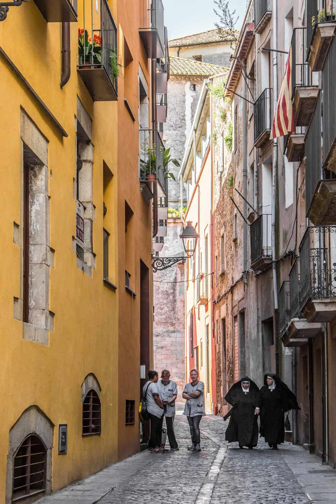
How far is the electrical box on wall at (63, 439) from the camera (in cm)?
939.1
